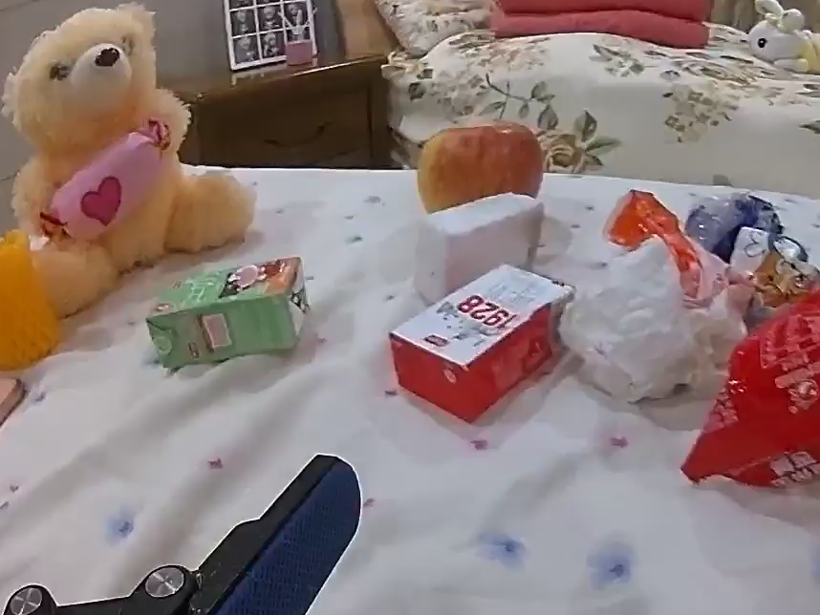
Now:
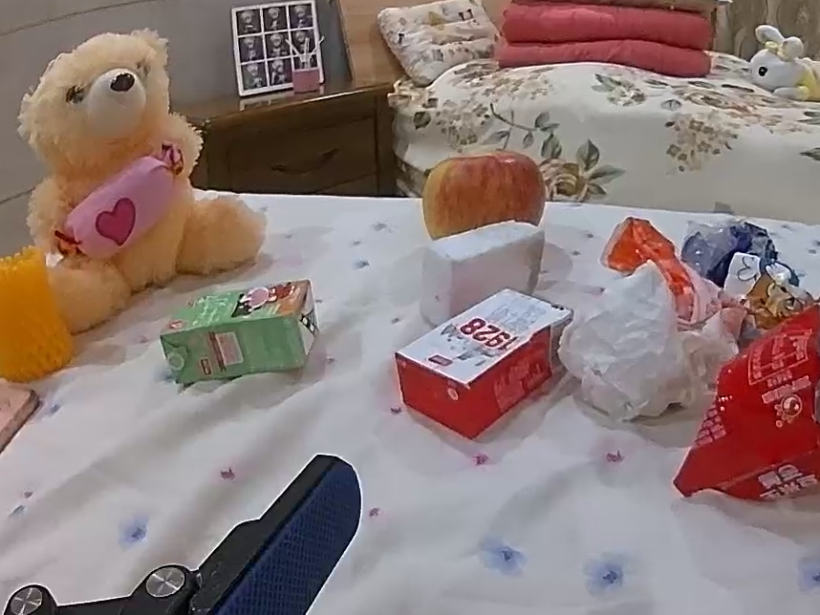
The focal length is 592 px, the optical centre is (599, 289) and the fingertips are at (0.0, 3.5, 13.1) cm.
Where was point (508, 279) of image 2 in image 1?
[506, 254]
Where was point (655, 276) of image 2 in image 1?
[661, 252]
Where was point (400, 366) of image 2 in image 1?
[395, 346]
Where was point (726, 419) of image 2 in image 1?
[738, 403]
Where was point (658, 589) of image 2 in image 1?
[666, 582]
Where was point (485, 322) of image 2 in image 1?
[483, 299]
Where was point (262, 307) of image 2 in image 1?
[251, 286]
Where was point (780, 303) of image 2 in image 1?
[789, 280]
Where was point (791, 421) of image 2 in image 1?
[807, 407]
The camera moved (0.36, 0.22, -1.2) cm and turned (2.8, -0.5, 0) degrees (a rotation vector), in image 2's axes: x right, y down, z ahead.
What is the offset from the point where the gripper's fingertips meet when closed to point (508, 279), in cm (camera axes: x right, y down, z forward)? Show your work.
In image 1: (506, 254)
Lens distortion: small
Corrected for the turn = (506, 254) rotated by (-2.8, 0.5, 0) degrees = (511, 283)
Shift in y = 283 - 279 = 4 px, too small to triangulate
Estimated depth ~ 35.6 cm
Right of the camera = (x - centre x) * depth / focal length = (508 - 599) * 35.6 / 592 = -5.5 cm
Down from the camera = (y - centre y) * depth / focal length = (279 - 289) * 35.6 / 592 = -0.6 cm
Offset = (right, down, depth) - fingertips = (-5.5, -0.6, 35.6) - (0.0, 3.5, 13.1) = (-5.5, -4.1, 22.5) cm
Would closing now pinch that exact spot? no
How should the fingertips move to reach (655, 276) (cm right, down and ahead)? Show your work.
In image 1: (661, 252)
Lens distortion: small
Corrected for the turn = (661, 252) rotated by (-2.8, 0.5, 0) degrees = (666, 281)
Shift in x = 666 - 655 = 11 px
Pixels from centre = 666 - 599 = 67 px
Depth = (focal length * move right - pixels from centre * move ahead) / shift = (592 * 0.36 - 67 * (-1.2)) / 11 = (213.12 - (-80.4)) / 11 = 293.52 / 11 = 26.7 cm
Right of the camera = (x - centre x) * depth / focal length = (655 - 599) * 26.7 / 592 = 2.5 cm
Down from the camera = (y - centre y) * depth / focal length = (276 - 289) * 26.7 / 592 = -0.6 cm
Offset = (right, down, depth) - fingertips = (2.5, -0.6, 26.7) - (0.0, 3.5, 13.1) = (2.5, -4.1, 13.6) cm
Would closing now pinch that exact spot? no
